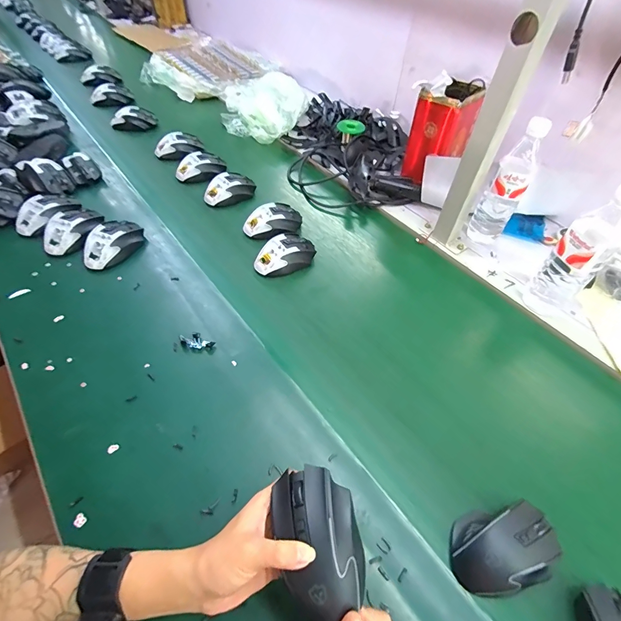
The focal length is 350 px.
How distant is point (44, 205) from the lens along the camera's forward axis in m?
0.65

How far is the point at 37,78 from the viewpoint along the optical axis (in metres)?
1.04

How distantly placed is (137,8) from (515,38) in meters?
1.88

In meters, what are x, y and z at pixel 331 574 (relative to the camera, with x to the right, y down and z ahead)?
(0.016, 0.207, 0.275)

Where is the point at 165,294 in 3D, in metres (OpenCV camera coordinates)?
(-0.236, -0.026, 0.575)

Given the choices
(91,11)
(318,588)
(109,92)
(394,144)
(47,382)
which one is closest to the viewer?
(318,588)

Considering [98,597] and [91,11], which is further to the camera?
[91,11]

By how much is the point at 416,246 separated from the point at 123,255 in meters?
0.55

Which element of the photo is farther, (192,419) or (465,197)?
(465,197)

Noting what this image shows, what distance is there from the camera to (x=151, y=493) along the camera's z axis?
395 millimetres

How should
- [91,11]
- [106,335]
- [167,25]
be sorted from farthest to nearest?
1. [91,11]
2. [167,25]
3. [106,335]

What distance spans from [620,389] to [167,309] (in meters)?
0.79

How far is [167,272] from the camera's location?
2.000ft

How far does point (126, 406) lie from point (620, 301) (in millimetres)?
802

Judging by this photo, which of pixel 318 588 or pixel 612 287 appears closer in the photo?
pixel 318 588

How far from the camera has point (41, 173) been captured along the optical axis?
695 mm

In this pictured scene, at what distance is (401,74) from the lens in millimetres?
901

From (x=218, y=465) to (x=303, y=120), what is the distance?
3.081ft

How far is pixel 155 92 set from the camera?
1.14 m

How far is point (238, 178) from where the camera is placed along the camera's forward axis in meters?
0.77

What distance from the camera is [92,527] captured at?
370 mm

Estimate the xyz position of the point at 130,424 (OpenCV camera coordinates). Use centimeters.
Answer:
(-22.5, 14.2, 44.1)

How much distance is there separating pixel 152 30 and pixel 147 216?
51.75 inches
